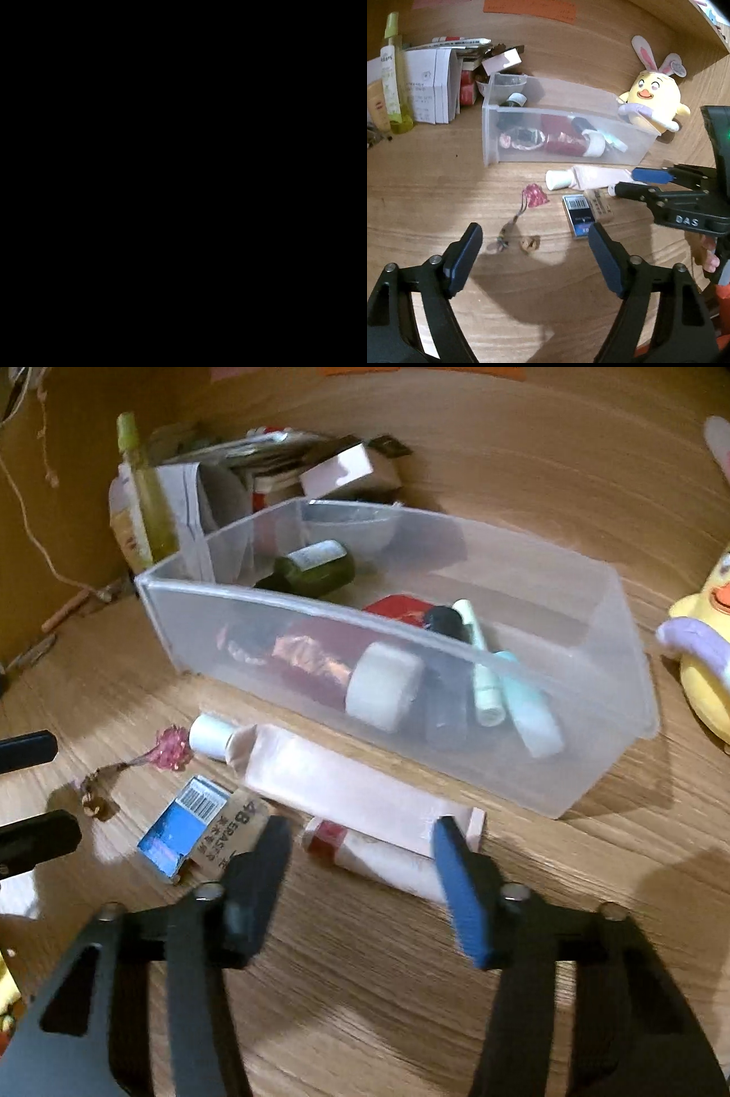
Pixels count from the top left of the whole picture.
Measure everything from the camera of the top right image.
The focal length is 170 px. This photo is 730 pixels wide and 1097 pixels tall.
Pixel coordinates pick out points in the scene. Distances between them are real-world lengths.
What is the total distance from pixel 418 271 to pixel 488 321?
0.071 meters

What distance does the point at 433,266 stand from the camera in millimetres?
60

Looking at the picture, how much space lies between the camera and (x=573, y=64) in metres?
0.355

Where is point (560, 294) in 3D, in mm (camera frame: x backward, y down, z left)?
(-119, 92, -12)

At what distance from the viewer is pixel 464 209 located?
6.02 inches

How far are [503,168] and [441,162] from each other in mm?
83

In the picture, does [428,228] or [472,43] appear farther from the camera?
[472,43]

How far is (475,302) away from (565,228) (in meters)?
0.108

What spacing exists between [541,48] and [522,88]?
14.7 centimetres

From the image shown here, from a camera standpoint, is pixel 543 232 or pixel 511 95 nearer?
pixel 543 232

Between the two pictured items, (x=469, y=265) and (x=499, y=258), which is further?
(x=499, y=258)

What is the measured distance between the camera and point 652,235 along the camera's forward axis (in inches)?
7.03

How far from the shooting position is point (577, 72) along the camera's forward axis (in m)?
0.372

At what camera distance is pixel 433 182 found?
164mm

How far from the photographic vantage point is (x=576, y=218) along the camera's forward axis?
0.167 metres

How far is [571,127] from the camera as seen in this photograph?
188 millimetres

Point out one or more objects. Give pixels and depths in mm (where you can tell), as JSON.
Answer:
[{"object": "pink tube", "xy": [594, 178], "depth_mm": 206}, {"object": "clear plastic bin", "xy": [490, 134]}, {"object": "blue box", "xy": [579, 218], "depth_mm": 168}, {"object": "yellow bunny plush", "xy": [655, 106], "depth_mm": 320}, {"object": "pink charm", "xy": [535, 195], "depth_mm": 180}, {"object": "tall green bottle", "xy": [393, 75]}]

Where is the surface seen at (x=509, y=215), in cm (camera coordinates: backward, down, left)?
(-16.2, 3.3, 3.7)
